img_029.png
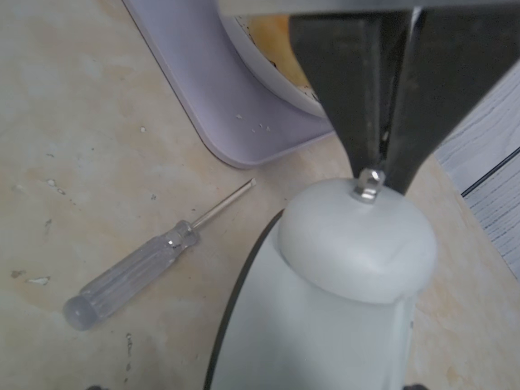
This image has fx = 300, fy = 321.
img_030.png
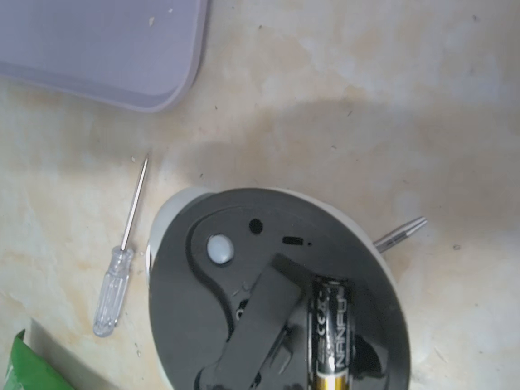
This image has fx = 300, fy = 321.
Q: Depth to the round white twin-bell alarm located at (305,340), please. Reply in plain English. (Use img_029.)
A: About 8.6 centimeters.
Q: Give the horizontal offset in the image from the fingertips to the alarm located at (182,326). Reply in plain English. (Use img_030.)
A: About 3.4 centimeters to the left, I think.
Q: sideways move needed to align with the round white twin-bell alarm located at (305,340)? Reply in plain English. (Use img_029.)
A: About 1.3 centimeters to the right.
